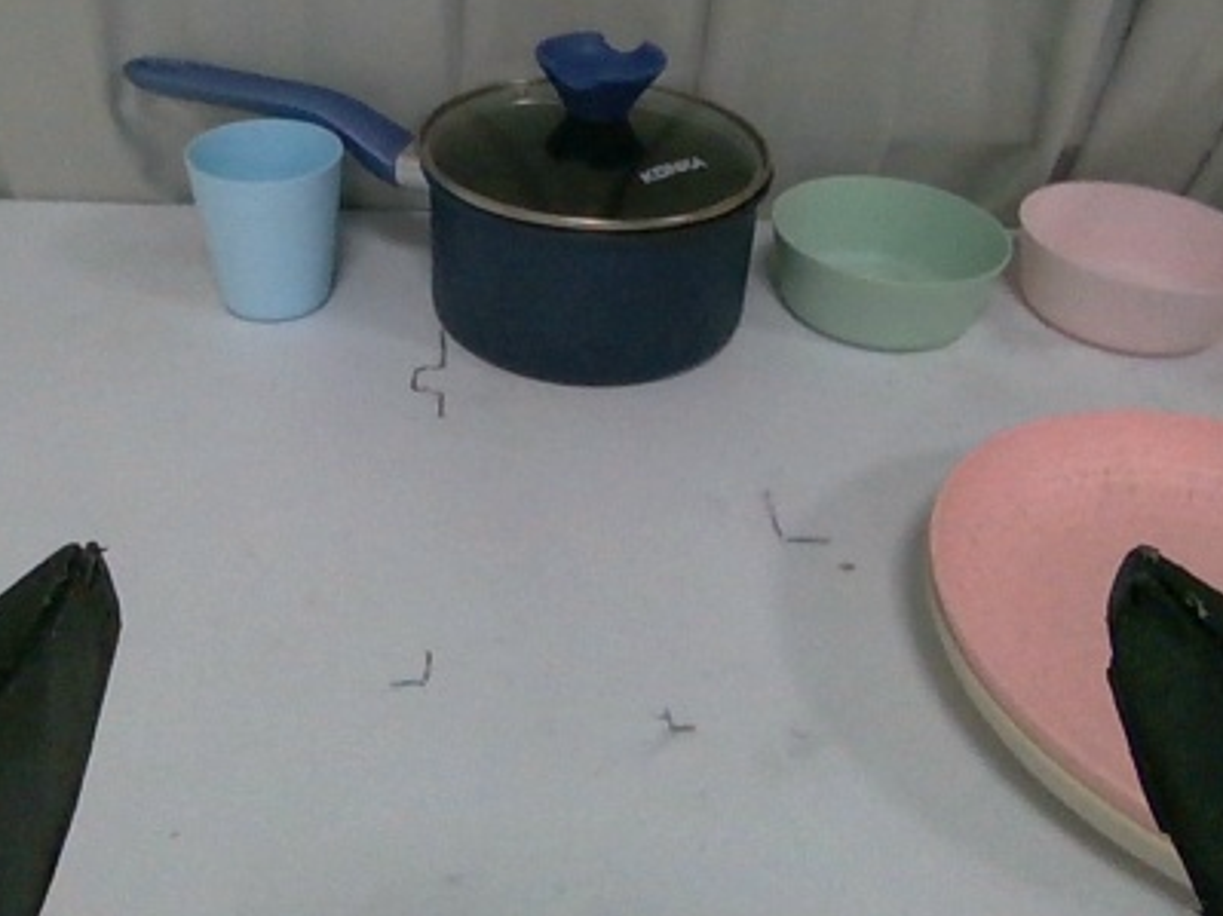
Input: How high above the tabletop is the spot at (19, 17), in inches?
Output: ~4.9 inches.
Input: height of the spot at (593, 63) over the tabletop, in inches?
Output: ~5.3 inches.
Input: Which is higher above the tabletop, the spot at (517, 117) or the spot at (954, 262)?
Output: The spot at (517, 117).
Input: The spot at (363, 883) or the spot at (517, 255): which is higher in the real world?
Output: The spot at (517, 255).
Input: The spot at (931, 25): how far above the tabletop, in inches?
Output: ~5.0 inches.
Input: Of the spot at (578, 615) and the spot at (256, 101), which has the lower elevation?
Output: The spot at (578, 615).
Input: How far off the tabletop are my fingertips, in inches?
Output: ~10.4 inches.
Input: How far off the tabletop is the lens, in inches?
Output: ~13.2 inches.
